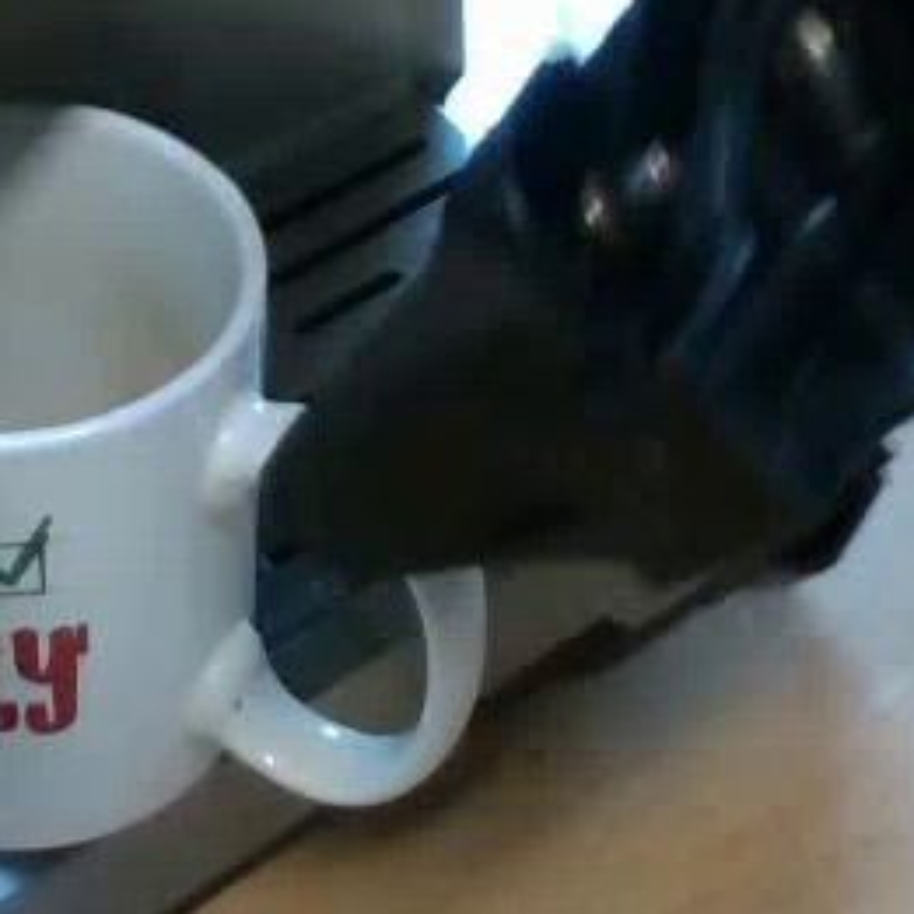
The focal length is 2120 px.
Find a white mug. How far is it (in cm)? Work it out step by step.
Pixel: (33, 278)
Opposite edges: (108, 113), (178, 796)
Span in the image = √((178 − 108)² + (796 − 113)²) = 687 px
Actual span ≈ 11.2 cm
Distance from the camera = focal length × actual span / span in the image = 2120 × 11.2 / 687 = 34.6 cm
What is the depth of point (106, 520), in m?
0.30
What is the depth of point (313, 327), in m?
0.45
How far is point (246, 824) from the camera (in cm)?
39.5
